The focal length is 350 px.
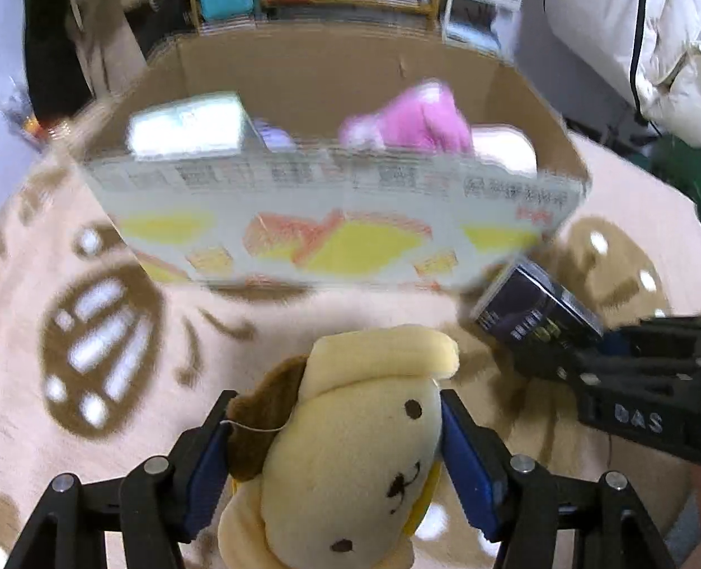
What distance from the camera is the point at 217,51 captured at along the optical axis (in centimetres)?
19.9

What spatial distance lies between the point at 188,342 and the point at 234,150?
122 mm

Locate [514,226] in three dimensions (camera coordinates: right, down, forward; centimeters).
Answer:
(8.9, -3.2, 17.1)

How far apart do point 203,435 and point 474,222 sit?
15.5 centimetres

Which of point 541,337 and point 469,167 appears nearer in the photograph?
point 469,167

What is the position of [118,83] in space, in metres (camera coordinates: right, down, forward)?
(-0.702, -0.639, 0.749)

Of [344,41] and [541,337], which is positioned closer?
[541,337]

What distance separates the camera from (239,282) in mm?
215

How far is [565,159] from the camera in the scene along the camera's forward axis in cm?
15.1

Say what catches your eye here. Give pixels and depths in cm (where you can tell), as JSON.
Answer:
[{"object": "beige carpet", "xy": [8, 444]}, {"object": "yellow dog plush", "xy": [344, 479], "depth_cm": 7.8}, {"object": "cardboard box", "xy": [332, 222], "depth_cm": 17.1}, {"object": "light packet", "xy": [186, 121], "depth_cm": 12.6}]

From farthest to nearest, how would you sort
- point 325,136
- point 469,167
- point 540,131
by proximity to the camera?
1. point 325,136
2. point 540,131
3. point 469,167

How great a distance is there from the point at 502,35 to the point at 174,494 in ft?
4.66

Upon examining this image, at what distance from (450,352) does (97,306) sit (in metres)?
0.23

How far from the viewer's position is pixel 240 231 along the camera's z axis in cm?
17.3

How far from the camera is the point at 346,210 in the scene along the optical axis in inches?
6.49

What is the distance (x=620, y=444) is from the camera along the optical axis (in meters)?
0.17

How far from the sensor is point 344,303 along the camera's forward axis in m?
0.21

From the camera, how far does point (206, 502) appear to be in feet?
0.22
